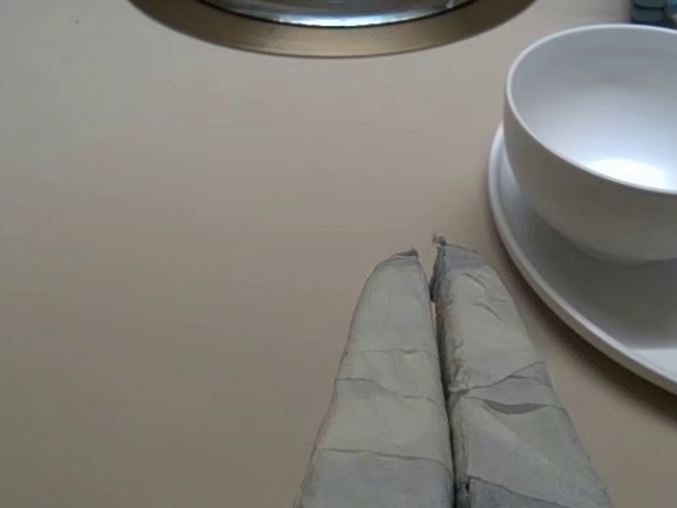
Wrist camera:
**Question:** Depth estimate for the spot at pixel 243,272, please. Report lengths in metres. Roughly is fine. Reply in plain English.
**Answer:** Along the camera's viewing axis, the spot at pixel 243,272 is 0.33 metres out.

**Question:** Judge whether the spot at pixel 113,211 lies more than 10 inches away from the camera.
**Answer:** yes

